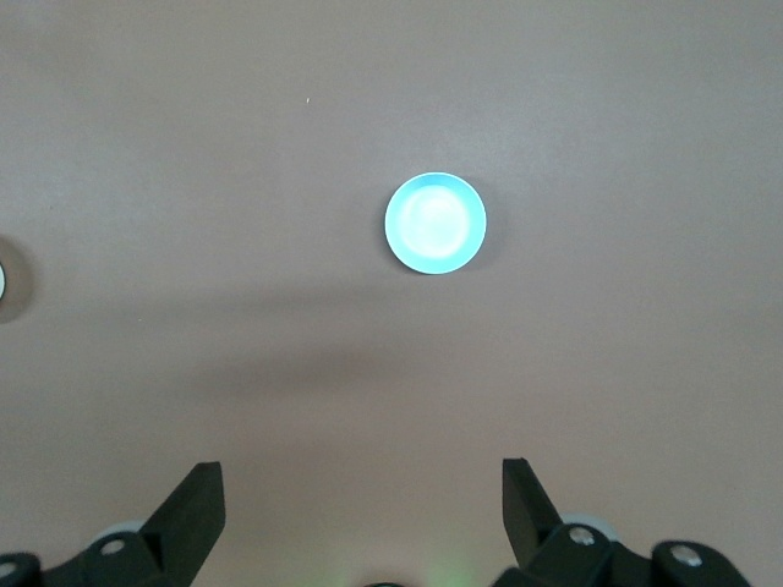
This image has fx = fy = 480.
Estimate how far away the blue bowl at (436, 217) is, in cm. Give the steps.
Actual size ≈ 12.2 cm
Edges: (435, 173), (435, 273)
Size in the image = 273 − 173 = 100 px
Depth = focal length × actual size ÷ size in the image = 480 × 12.2 ÷ 100 = 58.6 cm
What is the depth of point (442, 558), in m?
0.684
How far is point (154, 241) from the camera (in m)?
0.616
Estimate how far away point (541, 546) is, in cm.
11.1
